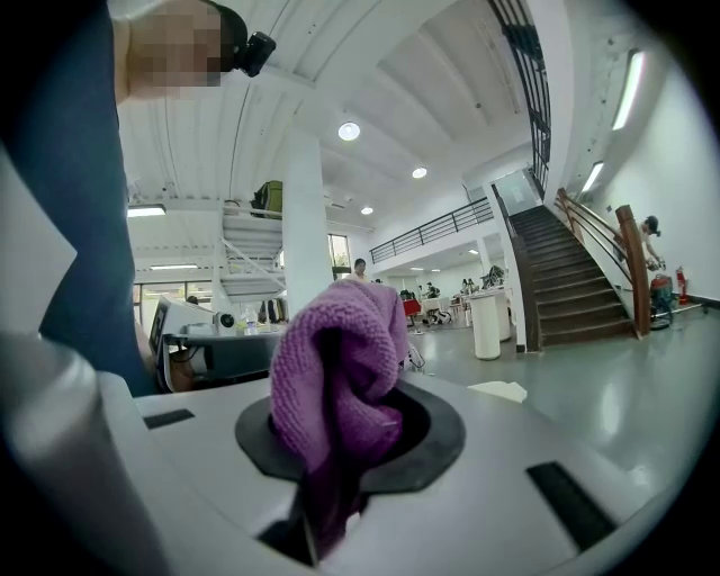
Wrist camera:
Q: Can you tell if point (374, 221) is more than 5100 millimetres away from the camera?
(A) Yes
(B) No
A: A
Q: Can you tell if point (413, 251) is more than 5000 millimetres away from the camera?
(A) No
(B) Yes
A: B
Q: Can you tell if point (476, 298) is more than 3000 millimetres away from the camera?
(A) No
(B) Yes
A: A
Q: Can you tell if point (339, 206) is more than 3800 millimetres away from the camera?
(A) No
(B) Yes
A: B
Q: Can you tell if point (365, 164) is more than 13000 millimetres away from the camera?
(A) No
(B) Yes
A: A
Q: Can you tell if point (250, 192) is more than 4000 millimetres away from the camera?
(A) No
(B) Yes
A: A
